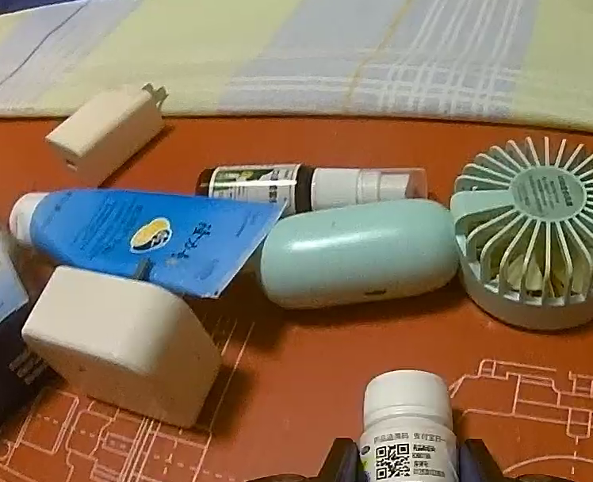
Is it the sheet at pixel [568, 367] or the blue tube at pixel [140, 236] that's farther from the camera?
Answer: The blue tube is farther.
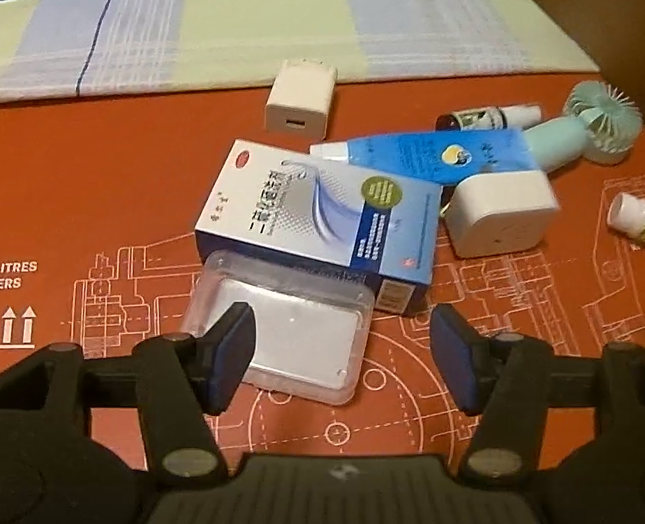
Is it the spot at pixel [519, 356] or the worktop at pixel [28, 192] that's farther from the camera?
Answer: The worktop at pixel [28, 192] is farther.
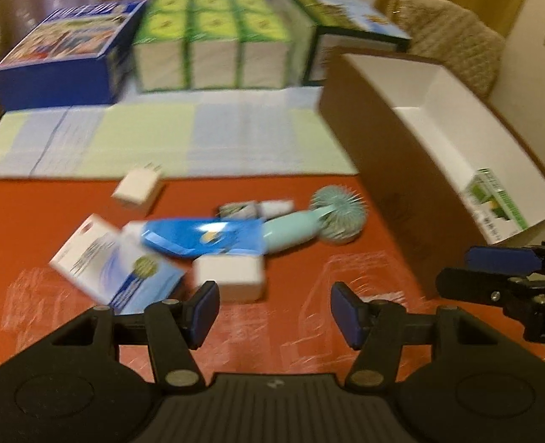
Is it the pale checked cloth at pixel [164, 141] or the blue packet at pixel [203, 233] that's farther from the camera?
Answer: The pale checked cloth is farther.
